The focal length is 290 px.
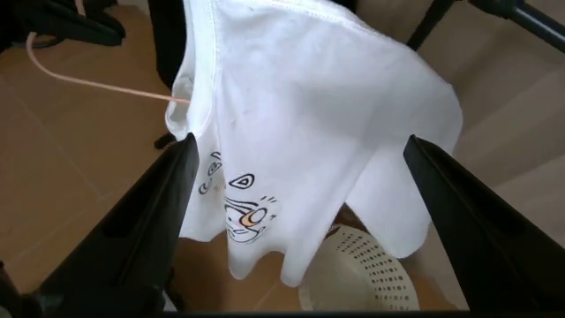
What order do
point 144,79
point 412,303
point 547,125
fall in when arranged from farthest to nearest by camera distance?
point 144,79, point 412,303, point 547,125

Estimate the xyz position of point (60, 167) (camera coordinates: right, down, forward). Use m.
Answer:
(-1.037, 0.050, 1.348)

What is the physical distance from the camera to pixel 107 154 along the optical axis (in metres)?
1.418

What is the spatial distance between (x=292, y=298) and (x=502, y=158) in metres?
0.954

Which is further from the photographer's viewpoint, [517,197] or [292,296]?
[292,296]

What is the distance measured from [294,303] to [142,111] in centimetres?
122.9

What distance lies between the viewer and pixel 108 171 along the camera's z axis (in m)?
1.380

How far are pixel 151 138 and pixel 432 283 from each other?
157.8cm

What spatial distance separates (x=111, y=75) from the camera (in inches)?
60.36

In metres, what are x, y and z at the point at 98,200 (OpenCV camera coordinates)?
(-0.837, 0.202, 1.316)

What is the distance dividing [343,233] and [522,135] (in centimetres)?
68.5

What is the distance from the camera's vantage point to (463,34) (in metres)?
0.631

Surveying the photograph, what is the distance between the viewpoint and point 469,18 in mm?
597

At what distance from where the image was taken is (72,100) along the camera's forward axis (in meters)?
1.501

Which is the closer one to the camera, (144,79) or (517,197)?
(517,197)

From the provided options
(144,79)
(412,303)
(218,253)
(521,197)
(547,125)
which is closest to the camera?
(547,125)

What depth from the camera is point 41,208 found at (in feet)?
4.142

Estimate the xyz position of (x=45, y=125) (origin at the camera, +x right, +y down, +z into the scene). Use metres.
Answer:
(-1.160, -0.152, 1.412)

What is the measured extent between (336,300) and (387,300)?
21.0cm

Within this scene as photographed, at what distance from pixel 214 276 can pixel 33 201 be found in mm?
876

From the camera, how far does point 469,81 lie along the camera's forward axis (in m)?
0.684

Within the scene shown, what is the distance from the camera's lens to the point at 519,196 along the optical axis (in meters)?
0.748

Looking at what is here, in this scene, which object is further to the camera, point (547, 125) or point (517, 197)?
point (517, 197)
